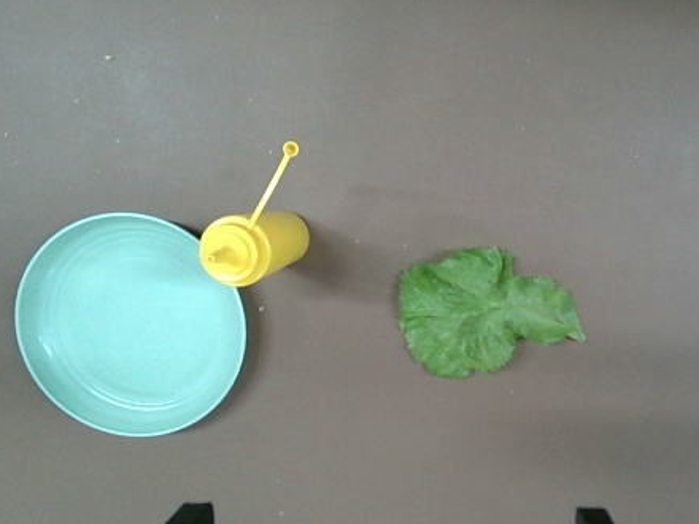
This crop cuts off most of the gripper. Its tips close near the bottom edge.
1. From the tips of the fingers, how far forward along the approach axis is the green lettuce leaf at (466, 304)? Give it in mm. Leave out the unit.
387
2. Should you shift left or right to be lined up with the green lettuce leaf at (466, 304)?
right
